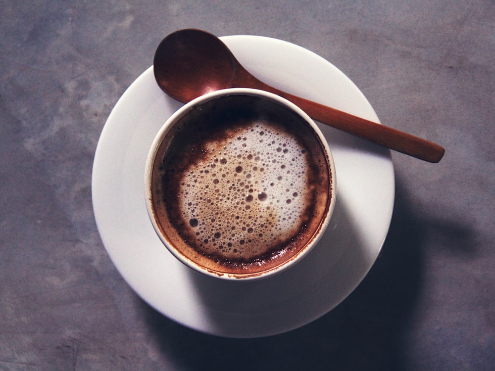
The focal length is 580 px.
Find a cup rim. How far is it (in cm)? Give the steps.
Location: (168, 129)
Endpoints: (184, 105), (294, 264)
Size in pixels = √((294 - 184)² + (264 - 105)²) = 193 px
True size ≈ 8.5 cm
Distance from the camera = focal length · true size / size in pixels = 580 · 8.5 / 193 = 25.5 cm
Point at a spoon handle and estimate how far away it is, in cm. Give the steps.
Location: (363, 126)
Endpoints: (250, 83), (441, 156)
Size in pixels = √((441 - 250)² + (156 - 83)²) = 204 px
True size ≈ 9.7 cm
Distance from the camera = focal length · true size / size in pixels = 580 · 9.7 / 204 = 27.6 cm
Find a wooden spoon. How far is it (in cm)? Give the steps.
Location: (222, 70)
Endpoints: (157, 50), (442, 155)
Size in pixels = √((442 - 157)² + (155 - 50)²) = 304 px
True size ≈ 14.6 cm
Distance from the camera = focal length · true size / size in pixels = 580 · 14.6 / 304 = 27.9 cm
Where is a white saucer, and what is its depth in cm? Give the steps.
Location: (268, 293)
Endpoints: (99, 228), (394, 184)
Size in pixels = √((394 - 99)² + (228 - 184)²) = 298 px
True size ≈ 14.5 cm
Distance from the camera = focal length · true size / size in pixels = 580 · 14.5 / 298 = 28.2 cm
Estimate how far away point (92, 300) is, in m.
0.35
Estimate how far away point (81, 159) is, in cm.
35.1
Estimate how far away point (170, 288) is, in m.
0.29
